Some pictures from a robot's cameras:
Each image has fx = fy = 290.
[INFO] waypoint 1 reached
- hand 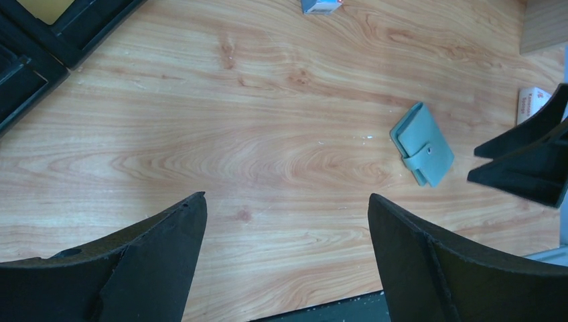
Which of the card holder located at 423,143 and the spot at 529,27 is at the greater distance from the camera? Measured from the camera, the farther of the card holder located at 423,143 and the spot at 529,27 is the spot at 529,27.
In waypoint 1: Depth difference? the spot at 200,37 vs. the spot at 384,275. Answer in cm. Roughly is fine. The front-to-back separation from the spot at 384,275 back to the spot at 200,37 is 16 cm.
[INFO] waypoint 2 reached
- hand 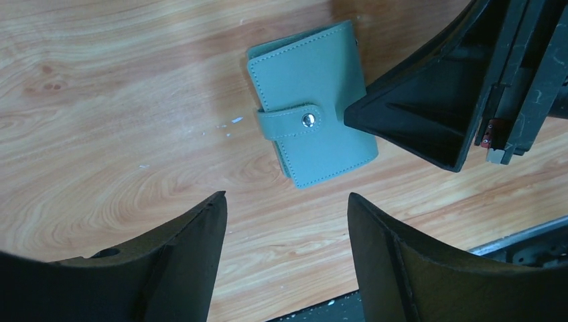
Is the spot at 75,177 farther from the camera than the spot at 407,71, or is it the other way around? Of the spot at 75,177 and the spot at 407,71, the one sitting further away is the spot at 75,177.
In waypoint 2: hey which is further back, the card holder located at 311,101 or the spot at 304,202 Ranking the card holder located at 311,101 and the spot at 304,202 by depth, the farther comes out as the spot at 304,202.
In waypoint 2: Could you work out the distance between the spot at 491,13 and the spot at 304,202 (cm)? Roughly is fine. Measured point to point, the spot at 491,13 and the spot at 304,202 are 18 cm apart.
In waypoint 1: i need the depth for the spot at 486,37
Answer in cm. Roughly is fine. The camera sees the spot at 486,37 at a depth of 51 cm.
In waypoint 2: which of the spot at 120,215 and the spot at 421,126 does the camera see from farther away Of the pair the spot at 120,215 and the spot at 421,126, the one farther out is the spot at 120,215.
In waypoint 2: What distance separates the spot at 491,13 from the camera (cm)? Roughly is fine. In camera coordinates, the spot at 491,13 has a depth of 12 cm.
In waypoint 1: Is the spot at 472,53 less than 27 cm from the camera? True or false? false
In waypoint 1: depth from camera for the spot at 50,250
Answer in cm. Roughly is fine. The estimated depth of the spot at 50,250 from the camera is 23 cm.
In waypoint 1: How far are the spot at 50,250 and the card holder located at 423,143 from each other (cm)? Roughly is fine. The distance of the spot at 50,250 from the card holder located at 423,143 is about 44 cm.
